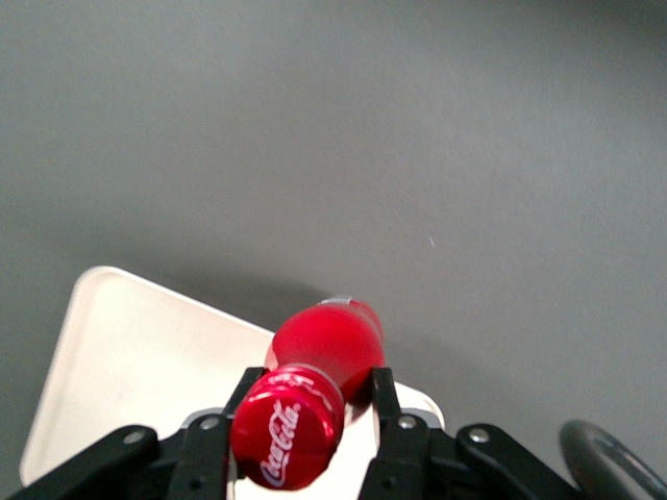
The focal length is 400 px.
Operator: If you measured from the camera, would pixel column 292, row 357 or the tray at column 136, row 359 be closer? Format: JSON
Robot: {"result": "pixel column 292, row 357"}
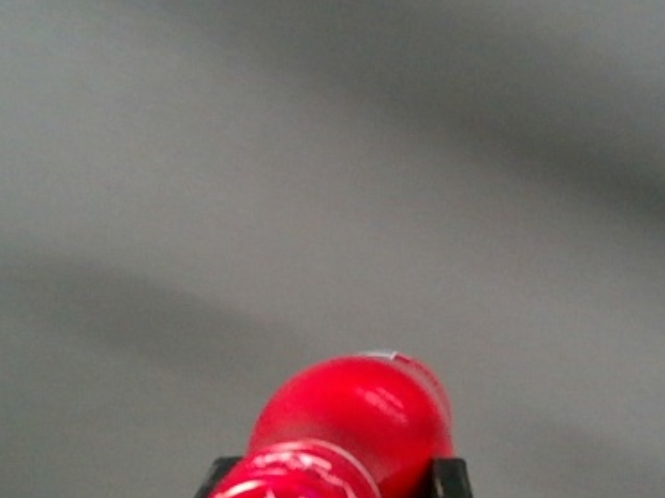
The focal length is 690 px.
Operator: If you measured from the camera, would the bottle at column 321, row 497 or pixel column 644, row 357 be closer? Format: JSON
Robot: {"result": "bottle at column 321, row 497"}
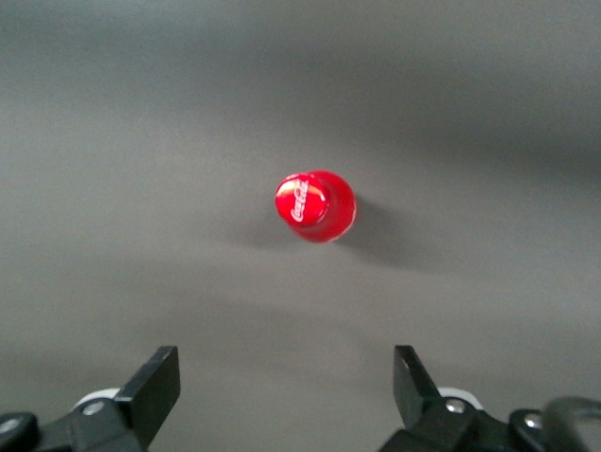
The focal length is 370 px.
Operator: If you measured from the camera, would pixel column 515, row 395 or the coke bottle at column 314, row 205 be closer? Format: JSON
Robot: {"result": "coke bottle at column 314, row 205"}
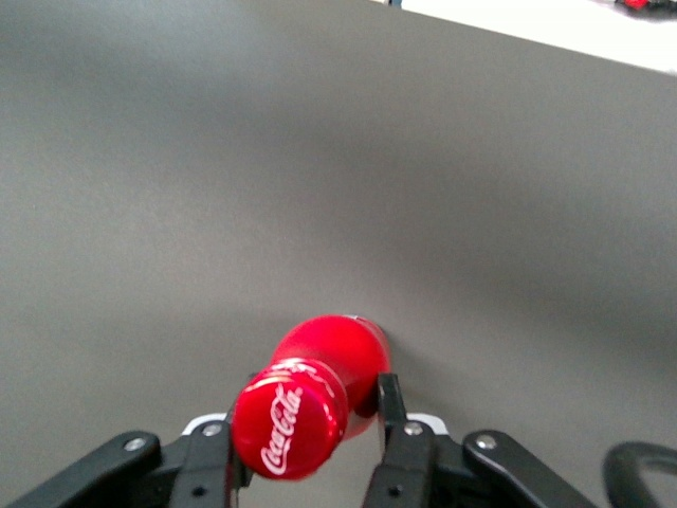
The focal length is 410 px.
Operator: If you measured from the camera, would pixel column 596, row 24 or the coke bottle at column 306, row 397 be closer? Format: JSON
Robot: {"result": "coke bottle at column 306, row 397"}
